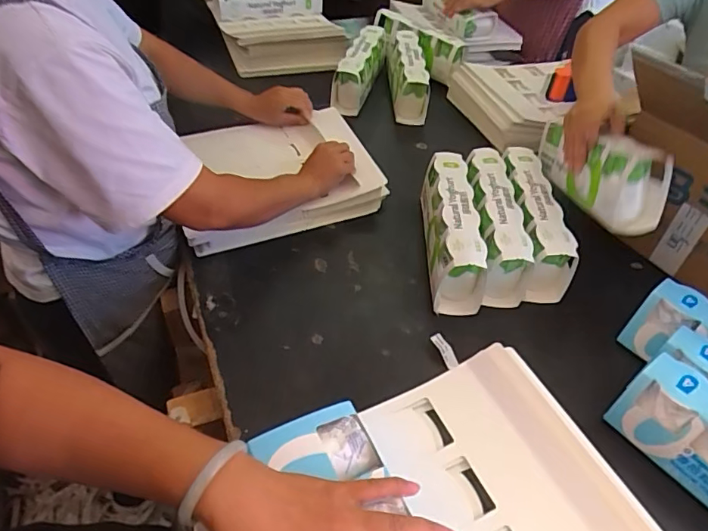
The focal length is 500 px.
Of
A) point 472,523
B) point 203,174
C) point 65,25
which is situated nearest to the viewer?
point 472,523

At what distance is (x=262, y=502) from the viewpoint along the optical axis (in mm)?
331

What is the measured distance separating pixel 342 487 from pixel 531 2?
4.507 feet

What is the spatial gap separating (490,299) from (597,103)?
313mm

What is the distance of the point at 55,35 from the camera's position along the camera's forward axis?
46.7cm

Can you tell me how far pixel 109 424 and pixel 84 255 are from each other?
1.226ft

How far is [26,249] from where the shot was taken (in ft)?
2.17

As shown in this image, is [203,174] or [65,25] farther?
[203,174]

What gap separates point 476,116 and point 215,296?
698 mm

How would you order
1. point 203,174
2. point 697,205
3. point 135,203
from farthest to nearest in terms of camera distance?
point 697,205, point 203,174, point 135,203

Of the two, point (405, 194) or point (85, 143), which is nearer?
point (85, 143)

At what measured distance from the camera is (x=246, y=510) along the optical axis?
1.066 ft

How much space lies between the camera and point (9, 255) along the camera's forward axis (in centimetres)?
70.3

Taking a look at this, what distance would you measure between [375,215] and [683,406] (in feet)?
1.67

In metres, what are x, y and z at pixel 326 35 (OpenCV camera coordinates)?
(-0.065, -0.540, 1.186)

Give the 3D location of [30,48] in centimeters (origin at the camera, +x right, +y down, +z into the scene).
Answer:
(-29.7, -20.0, 46.4)

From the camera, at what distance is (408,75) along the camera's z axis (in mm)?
1033

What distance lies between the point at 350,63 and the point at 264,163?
318 millimetres

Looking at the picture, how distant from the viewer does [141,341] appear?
0.78 m

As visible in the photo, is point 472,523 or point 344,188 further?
point 344,188

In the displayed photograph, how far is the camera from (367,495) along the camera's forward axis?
0.37m

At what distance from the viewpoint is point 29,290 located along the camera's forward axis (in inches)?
27.40

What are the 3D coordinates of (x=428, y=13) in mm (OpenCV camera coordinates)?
(214, -724, 1452)
